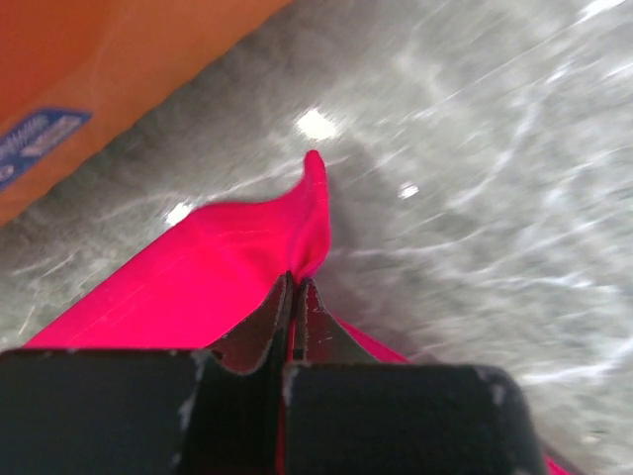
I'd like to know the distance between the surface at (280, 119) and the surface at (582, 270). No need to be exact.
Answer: Looks like 17 centimeters.
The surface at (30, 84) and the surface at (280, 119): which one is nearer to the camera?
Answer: The surface at (30, 84), I think.
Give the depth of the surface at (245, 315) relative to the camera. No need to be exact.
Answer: Roughly 20 centimeters from the viewpoint.
